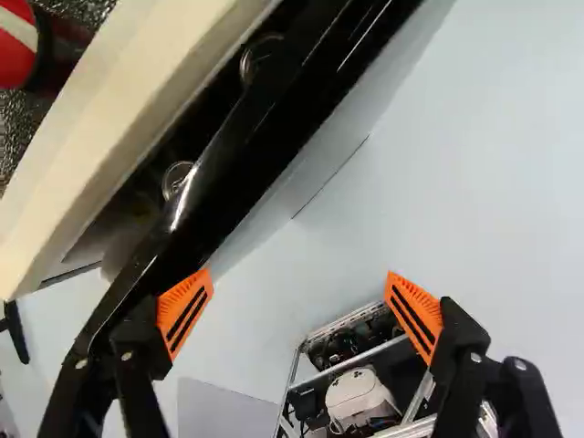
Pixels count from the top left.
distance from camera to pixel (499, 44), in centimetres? ~69.3 cm
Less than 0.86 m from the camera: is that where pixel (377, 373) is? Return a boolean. true
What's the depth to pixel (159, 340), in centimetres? ~11.2 cm
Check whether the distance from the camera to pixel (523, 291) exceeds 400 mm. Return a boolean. true
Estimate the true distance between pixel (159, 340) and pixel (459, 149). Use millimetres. ~998 mm
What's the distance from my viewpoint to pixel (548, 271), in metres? ~0.811 m
